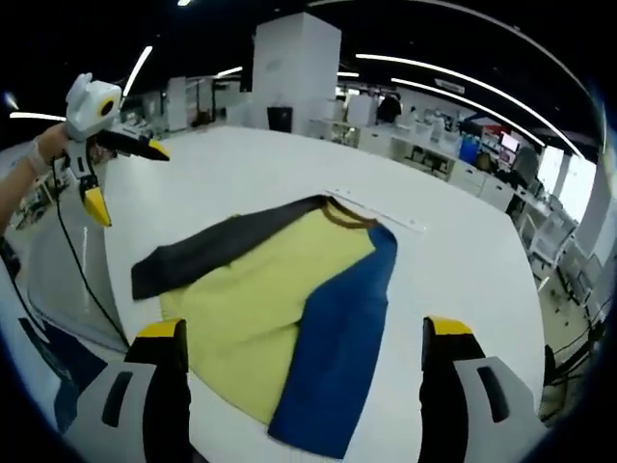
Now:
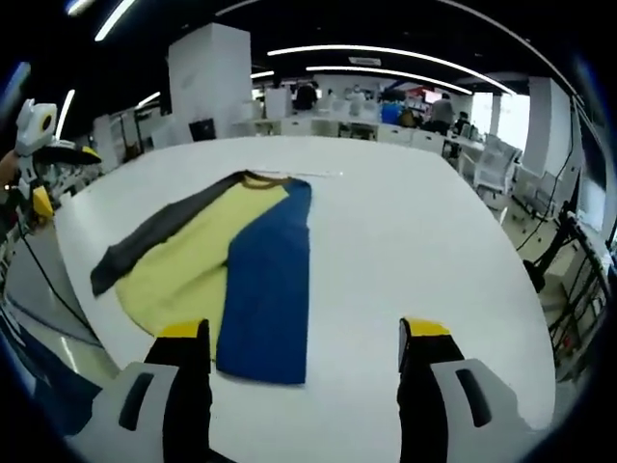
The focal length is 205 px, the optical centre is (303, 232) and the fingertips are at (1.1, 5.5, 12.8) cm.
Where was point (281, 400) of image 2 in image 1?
out of view
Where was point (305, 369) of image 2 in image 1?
[348, 442]
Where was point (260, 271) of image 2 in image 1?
[334, 346]
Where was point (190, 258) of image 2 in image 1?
[257, 302]
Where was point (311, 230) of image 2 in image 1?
[389, 302]
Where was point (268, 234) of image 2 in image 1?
[350, 302]
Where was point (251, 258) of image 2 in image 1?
[326, 326]
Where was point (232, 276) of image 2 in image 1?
[303, 341]
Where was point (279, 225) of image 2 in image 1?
[362, 292]
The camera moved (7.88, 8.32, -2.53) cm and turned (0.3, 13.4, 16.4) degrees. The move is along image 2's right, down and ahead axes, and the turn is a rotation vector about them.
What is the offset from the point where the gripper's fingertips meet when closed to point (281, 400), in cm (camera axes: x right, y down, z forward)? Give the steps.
Same point in image 1: out of view, so can't triangulate
Estimated depth ≈ 13.4 cm
Right of the camera ≈ -2.0 cm
Down from the camera ≈ 14.8 cm
From the fingertips = (right, down, depth) - fingertips = (-2.0, 14.8, 13.4) - (1.1, 5.5, 12.8) = (-3.1, 9.3, 0.6) cm
Is that point where the fingertips would close? no
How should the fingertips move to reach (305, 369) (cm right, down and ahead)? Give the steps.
Same point in image 1: (348, 442)
Lens distortion: too large to triangulate
Estimated depth ≈ 16.0 cm
Right of the camera ≈ 0.1 cm
Down from the camera ≈ 12.7 cm
From the fingertips = (right, down, depth) - fingertips = (0.1, 12.7, 16.0) - (1.1, 5.5, 12.8) = (-1.0, 7.2, 3.2) cm
Is that point where the fingertips would close? no
